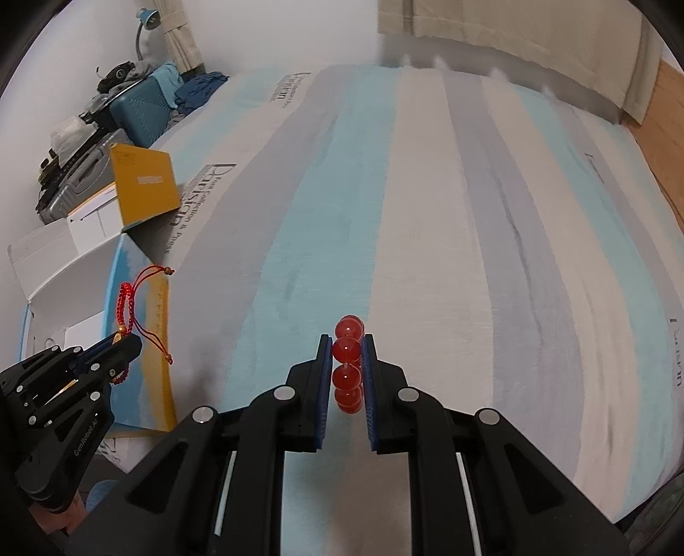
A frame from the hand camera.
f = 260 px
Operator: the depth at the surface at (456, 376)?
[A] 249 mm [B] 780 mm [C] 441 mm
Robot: [A]
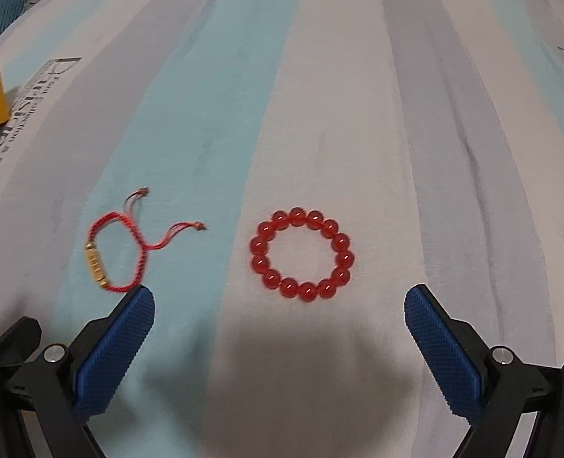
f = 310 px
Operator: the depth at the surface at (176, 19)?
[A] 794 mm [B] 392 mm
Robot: [B]
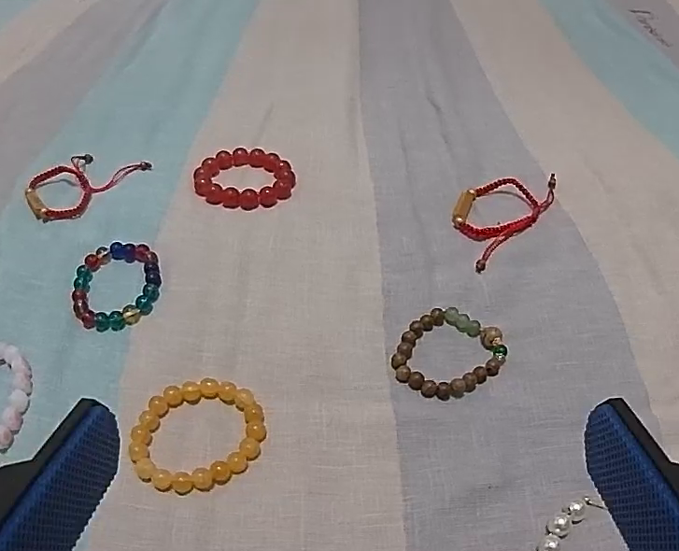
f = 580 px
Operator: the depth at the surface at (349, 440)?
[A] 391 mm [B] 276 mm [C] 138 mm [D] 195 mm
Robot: [B]
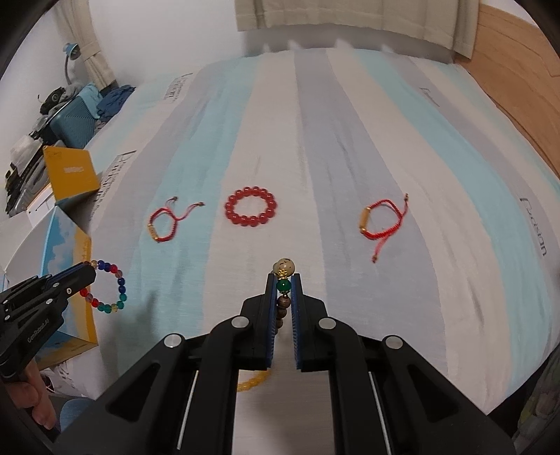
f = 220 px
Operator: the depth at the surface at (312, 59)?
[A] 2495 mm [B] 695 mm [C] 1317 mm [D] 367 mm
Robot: [B]
